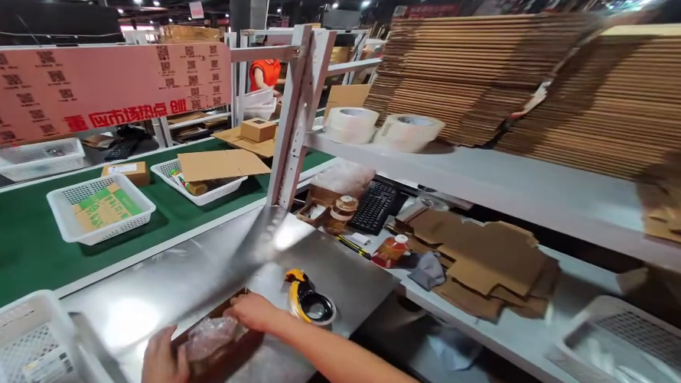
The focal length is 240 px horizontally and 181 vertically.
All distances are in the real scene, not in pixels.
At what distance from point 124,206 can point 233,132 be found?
1.018 meters

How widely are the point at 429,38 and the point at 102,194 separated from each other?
52.84 inches

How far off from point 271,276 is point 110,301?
20.31 inches

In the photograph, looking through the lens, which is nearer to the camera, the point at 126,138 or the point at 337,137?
the point at 337,137

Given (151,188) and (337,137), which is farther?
(151,188)

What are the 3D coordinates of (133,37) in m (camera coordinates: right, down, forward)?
(-0.899, -0.968, 0.806)

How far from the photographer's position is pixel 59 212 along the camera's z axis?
609mm

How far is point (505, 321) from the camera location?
1.043 metres

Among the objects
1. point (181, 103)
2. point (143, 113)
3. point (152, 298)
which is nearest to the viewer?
point (143, 113)

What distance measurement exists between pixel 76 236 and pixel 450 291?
128.6 centimetres

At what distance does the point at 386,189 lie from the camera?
1.503 metres

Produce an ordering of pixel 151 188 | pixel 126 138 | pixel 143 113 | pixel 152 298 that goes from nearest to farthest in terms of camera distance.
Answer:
pixel 143 113, pixel 152 298, pixel 151 188, pixel 126 138

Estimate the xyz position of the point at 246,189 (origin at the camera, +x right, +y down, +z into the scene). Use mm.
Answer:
(-434, -9, 1125)

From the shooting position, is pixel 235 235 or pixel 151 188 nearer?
pixel 235 235

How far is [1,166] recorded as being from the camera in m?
0.659

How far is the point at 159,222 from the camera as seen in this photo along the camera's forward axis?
0.844 meters

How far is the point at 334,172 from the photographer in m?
1.154

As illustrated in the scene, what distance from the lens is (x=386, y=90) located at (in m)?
0.803

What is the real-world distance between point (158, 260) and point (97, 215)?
1.369 ft

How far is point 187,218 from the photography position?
0.916 metres

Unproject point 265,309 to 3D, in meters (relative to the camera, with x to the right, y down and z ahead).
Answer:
(-0.158, 0.348, 0.537)

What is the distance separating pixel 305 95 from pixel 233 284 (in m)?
0.804

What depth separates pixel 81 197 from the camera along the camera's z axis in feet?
2.445
